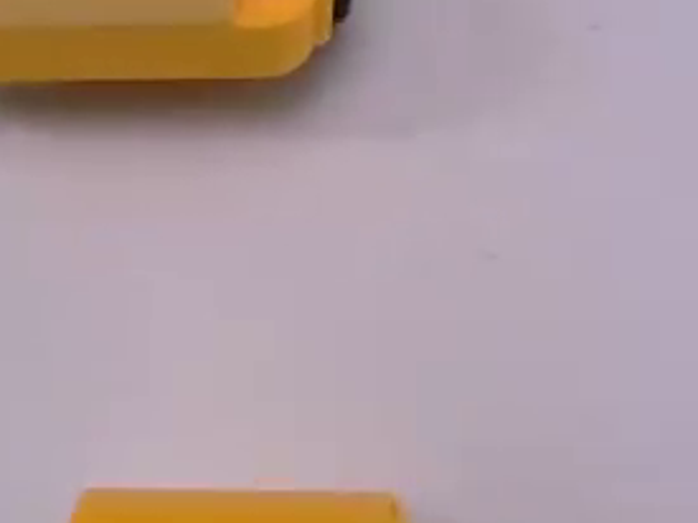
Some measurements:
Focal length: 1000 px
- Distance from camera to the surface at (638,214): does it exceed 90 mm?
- yes
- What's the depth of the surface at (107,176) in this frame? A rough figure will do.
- 129 mm
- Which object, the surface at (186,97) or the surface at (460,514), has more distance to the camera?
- the surface at (186,97)
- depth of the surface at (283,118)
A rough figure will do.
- 135 mm
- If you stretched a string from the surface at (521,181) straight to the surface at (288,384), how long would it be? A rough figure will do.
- 41 mm
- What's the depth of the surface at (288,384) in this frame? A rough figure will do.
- 116 mm
